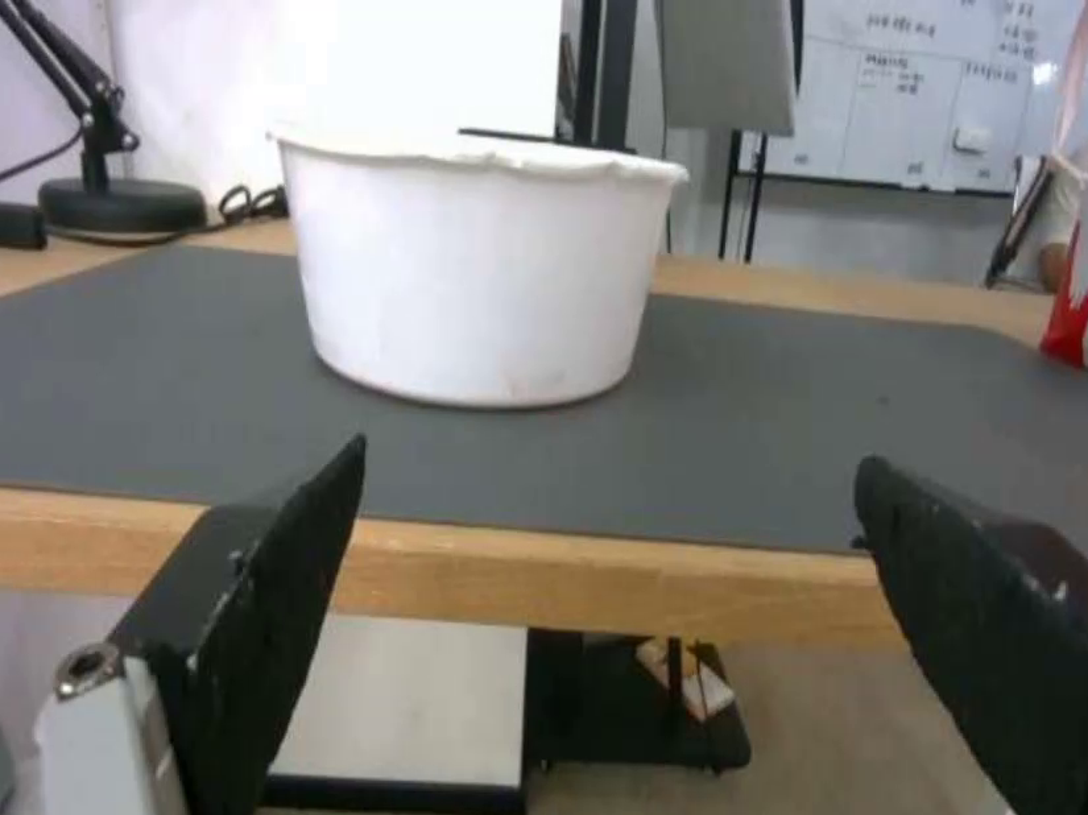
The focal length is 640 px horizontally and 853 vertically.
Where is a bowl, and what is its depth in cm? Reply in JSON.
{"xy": [475, 269], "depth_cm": 29.2}
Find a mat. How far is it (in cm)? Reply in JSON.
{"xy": [745, 421], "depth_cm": 35.2}
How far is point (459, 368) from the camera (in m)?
0.312
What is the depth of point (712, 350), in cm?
46.5
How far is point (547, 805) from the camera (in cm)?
116.5
